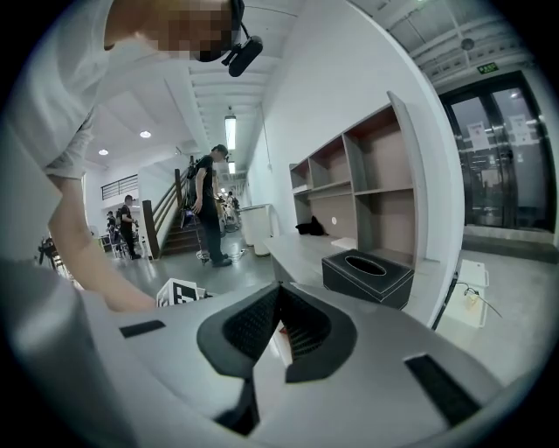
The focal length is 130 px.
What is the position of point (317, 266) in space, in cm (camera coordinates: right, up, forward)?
(14.6, -19.4, 51.7)

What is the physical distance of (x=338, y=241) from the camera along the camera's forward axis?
745mm

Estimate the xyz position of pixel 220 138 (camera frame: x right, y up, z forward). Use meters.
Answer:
(-1.574, 2.058, 2.884)

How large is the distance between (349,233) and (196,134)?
3.208 metres

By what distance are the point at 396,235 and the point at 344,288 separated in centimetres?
41.9

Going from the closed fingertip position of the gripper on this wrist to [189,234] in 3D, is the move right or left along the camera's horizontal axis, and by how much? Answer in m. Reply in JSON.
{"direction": "left", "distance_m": 2.391}

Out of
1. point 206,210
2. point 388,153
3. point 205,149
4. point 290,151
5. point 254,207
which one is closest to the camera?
point 388,153

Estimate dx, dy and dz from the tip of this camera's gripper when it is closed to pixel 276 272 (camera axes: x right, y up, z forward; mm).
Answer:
(-42, -404, 977)

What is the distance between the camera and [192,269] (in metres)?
1.730

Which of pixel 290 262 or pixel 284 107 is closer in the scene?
pixel 290 262

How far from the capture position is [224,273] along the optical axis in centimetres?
157.0

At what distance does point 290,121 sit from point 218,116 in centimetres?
192.7

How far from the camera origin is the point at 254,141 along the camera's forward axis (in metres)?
2.812

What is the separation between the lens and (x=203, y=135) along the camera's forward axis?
93.30 inches

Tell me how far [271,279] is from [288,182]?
1113 millimetres

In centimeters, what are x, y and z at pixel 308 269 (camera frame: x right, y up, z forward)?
(10.8, -20.1, 50.9)

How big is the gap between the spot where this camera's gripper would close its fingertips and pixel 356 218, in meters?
0.548

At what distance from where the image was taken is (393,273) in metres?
0.213

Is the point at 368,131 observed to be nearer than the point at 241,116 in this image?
Yes

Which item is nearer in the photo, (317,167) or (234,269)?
(317,167)

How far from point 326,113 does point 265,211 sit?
1517mm

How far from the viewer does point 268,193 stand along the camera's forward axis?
2.427 m

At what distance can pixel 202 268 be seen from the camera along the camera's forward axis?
5.789 feet

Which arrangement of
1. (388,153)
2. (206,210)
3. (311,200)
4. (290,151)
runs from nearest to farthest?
(388,153)
(311,200)
(290,151)
(206,210)

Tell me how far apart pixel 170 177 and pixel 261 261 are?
4589 mm

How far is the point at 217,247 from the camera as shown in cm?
173.8

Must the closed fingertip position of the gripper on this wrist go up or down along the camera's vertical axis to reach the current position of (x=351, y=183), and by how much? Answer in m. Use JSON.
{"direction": "up", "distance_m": 0.209}
